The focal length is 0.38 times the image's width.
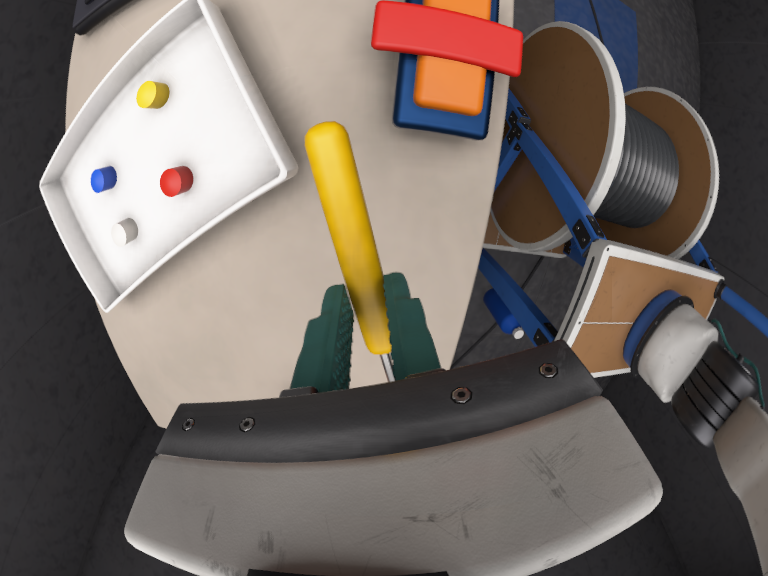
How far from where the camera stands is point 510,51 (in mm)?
172

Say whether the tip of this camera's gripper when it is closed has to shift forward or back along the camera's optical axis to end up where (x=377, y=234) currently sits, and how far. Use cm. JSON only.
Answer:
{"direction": "forward", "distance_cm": 16.2}

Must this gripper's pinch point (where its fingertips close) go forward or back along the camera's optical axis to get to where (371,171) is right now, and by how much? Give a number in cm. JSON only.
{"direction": "forward", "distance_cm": 13.0}

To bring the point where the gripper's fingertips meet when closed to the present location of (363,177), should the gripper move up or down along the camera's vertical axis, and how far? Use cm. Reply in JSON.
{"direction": "up", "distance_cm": 11.8}

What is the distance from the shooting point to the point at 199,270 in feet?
1.053

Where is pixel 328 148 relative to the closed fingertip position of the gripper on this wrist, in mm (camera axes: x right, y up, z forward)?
(-15, 62, -41)

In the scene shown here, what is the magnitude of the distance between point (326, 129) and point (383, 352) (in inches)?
4.74

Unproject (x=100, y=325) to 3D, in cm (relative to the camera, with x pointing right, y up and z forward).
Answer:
(-152.6, -20.2, 102.5)

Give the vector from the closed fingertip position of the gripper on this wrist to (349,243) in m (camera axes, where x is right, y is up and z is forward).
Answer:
(-0.008, 0.024, -0.020)

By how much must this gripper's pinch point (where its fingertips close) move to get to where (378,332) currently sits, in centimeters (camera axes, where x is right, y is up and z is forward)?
(0.5, -2.0, 0.4)

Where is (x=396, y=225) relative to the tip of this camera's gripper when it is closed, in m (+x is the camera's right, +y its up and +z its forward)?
(0.022, 0.072, 0.159)

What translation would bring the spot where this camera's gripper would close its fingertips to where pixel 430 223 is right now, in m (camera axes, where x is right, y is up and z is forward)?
(0.059, 0.075, 0.159)

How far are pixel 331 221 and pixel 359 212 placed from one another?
0.044ft

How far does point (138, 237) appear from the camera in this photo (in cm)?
28.7

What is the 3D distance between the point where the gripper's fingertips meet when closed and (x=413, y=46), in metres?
0.197

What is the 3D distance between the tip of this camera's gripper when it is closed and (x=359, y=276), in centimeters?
1.6

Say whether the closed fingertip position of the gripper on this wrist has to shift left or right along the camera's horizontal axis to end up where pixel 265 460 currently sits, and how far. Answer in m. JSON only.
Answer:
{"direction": "left", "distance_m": 0.016}

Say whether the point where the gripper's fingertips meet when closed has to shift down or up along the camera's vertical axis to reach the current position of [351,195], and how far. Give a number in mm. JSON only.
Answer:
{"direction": "up", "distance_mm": 44}

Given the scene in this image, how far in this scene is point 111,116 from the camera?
20.6cm
